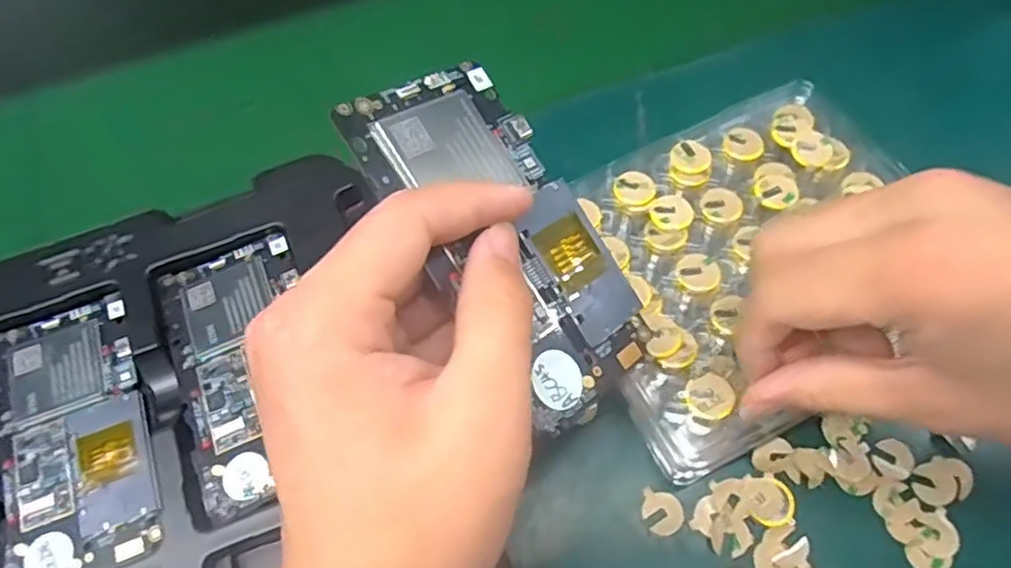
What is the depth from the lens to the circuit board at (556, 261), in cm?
23.1
